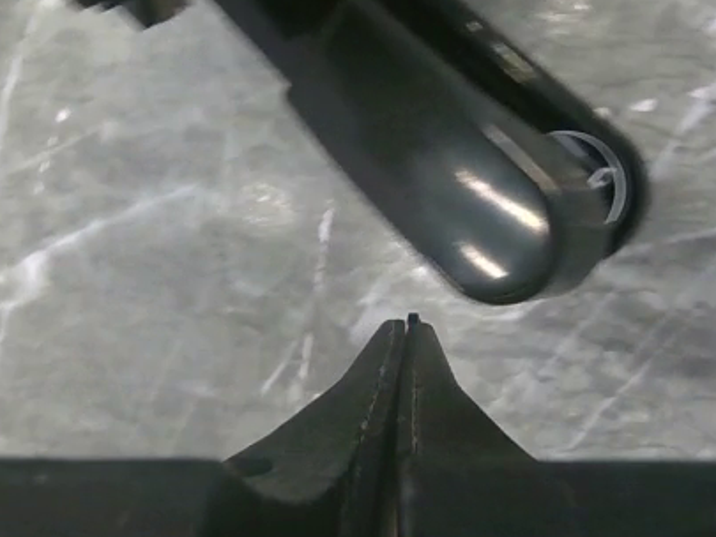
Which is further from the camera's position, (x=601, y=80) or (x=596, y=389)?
(x=596, y=389)

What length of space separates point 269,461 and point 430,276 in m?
0.125

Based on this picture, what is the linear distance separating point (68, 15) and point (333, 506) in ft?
0.727

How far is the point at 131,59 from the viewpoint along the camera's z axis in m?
0.221

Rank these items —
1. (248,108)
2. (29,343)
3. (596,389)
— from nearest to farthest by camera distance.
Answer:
(596,389) < (248,108) < (29,343)

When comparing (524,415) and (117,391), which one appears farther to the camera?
(117,391)

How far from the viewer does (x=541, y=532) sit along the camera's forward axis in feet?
0.102

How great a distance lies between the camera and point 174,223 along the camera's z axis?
0.231m

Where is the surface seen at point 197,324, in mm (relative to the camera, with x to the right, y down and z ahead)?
(-53, 18, 239)

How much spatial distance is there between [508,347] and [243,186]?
0.306 feet

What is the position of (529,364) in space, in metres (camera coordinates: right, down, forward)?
(0.048, 0.027, 0.192)

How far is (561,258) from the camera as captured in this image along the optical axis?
0.369ft

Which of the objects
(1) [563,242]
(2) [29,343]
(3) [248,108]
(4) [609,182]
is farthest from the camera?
(2) [29,343]

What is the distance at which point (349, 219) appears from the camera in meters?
0.204

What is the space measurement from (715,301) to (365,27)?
0.358 feet

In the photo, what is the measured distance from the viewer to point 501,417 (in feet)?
0.655

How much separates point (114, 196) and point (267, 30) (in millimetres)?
119

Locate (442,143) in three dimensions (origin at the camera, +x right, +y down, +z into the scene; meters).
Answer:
(0.015, -0.022, 0.120)

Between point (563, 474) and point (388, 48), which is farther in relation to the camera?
point (388, 48)

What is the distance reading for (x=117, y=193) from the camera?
9.37 inches

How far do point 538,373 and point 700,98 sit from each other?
0.084 metres

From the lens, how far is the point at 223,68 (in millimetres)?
208

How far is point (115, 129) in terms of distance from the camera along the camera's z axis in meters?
0.231
